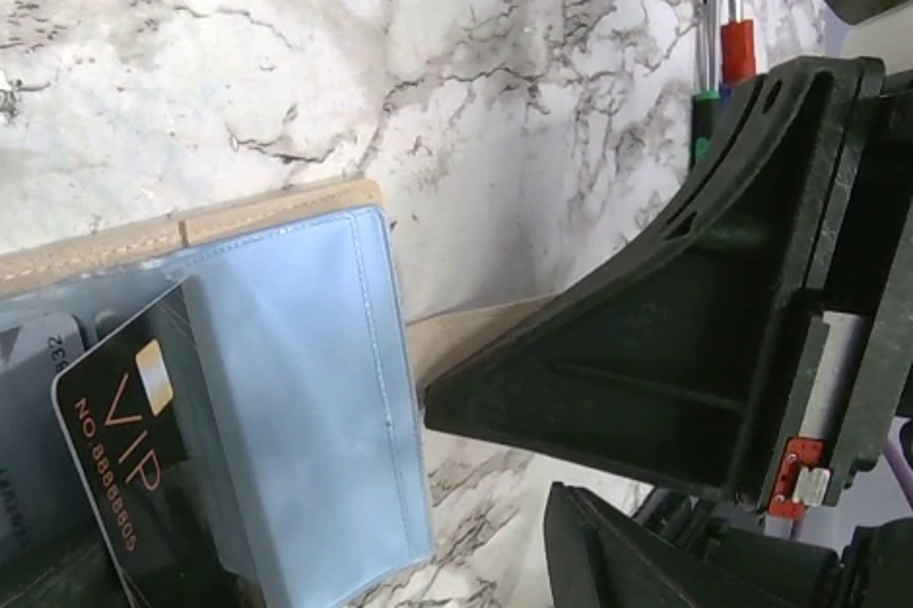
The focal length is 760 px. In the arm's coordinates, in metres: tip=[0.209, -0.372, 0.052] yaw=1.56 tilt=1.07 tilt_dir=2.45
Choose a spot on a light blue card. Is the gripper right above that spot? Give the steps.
Light blue card: pixel (300, 401)
Going straight down, the gripper lands at: (268, 481)
Gap right in the image ≈ 0.009 m
Gap up in the image ≈ 0.017 m
Image right, in the arm's axes = (cos(yaw), sin(yaw)) = (cos(1.56), sin(1.56)) = (0.011, 1.000)
Image up, in the arm's axes = (-sin(yaw), cos(yaw)) = (-1.000, 0.011)
Move = gap right × image right + gap up × image up = 0.009 × (0.011, 1.000) + 0.017 × (-1.000, 0.011) = (-0.017, 0.009) m
Goal = tip + move = (0.209, -0.372) + (-0.017, 0.009) = (0.192, -0.363) m
Length of the move = √((-0.017)² + 0.009²) = 0.019 m
Lined up (within 0.02 m)? 0.019 < 0.02, so yes
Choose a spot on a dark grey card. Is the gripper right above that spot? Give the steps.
Dark grey card: pixel (164, 517)
Going straight down, the gripper lands at: (268, 481)
Gap right in the image ≈ -0.035 m
Gap up in the image ≈ 0.002 m
Image right, in the arm's axes = (cos(yaw), sin(yaw)) = (cos(1.56), sin(1.56)) = (0.011, 1.000)
Image up, in the arm's axes = (-sin(yaw), cos(yaw)) = (-1.000, 0.011)
Move = gap right × image right + gap up × image up = -0.035 × (0.011, 1.000) + 0.002 × (-1.000, 0.011) = (-0.002, -0.035) m
Goal = tip + move = (0.209, -0.372) + (-0.002, -0.035) = (0.207, -0.407) m
Length of the move = √((-0.002)² + (-0.035)²) = 0.035 m
Lined up (within 0.02 m)? 0.035 ≥ 0.02, so no
